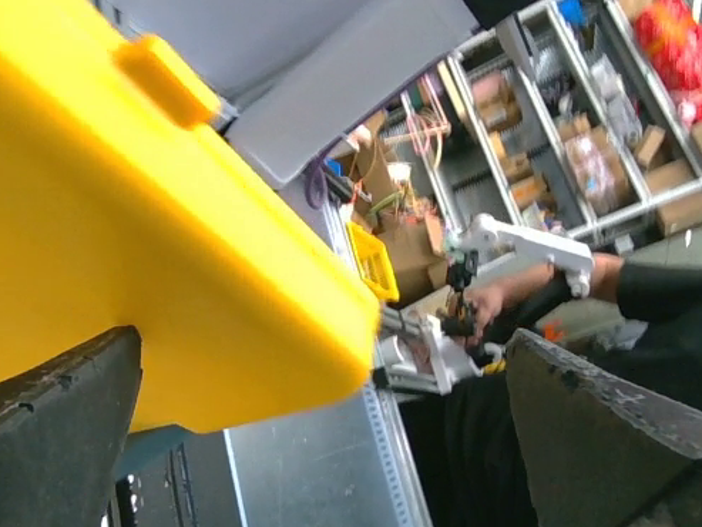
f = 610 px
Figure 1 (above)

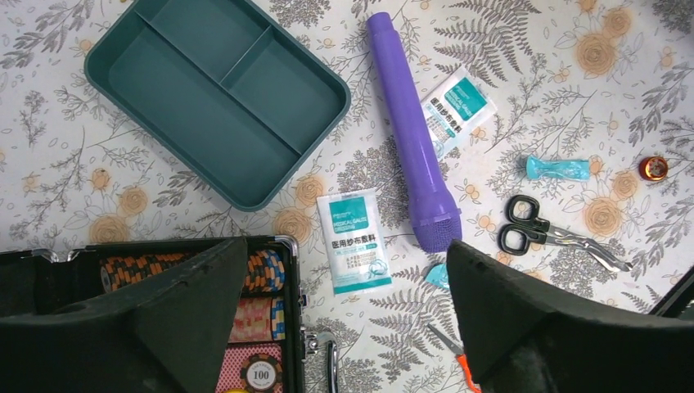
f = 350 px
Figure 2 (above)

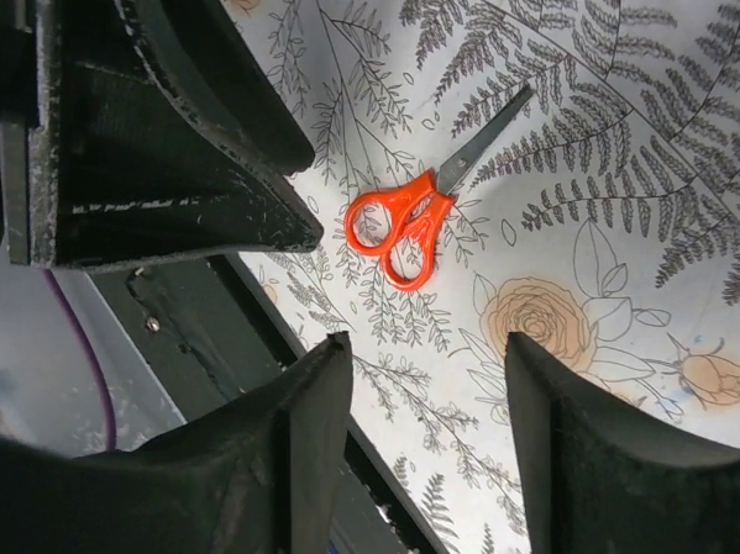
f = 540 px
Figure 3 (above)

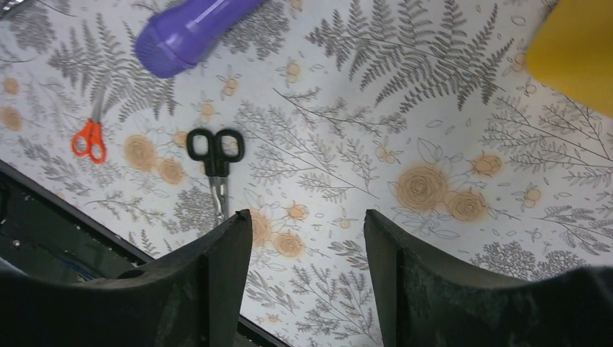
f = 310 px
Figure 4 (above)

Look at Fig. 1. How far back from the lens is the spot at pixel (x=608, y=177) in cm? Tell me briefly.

361.7 cm or so.

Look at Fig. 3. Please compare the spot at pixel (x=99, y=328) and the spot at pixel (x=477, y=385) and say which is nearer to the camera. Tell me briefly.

The spot at pixel (x=477, y=385) is the nearer one.

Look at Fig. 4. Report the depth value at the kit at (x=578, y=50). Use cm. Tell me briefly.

I'd estimate 17.6 cm.

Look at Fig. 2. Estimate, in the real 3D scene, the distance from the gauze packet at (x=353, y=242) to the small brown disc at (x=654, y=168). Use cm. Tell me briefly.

I'd say 32.2 cm.

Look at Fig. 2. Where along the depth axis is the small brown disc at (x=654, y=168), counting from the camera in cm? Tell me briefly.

Roughly 36.3 cm.

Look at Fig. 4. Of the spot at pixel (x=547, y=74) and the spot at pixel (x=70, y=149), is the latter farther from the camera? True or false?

True.

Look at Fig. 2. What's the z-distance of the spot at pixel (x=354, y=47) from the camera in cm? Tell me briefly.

About 35.8 cm.

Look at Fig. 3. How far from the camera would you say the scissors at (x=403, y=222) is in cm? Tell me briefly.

Maybe 19.9 cm.

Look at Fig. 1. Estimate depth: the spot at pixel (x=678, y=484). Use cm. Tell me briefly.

7.5 cm from the camera.

